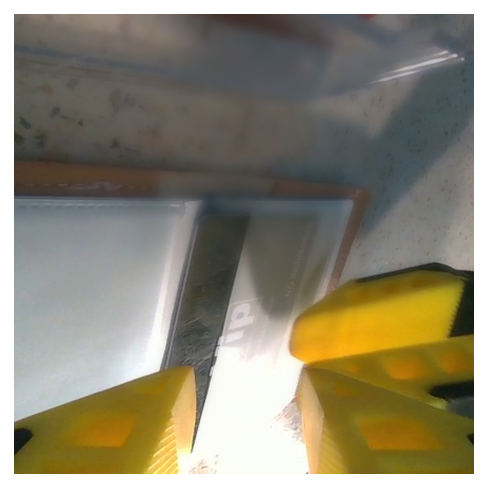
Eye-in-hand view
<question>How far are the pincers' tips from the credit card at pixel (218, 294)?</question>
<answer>~41 mm</answer>
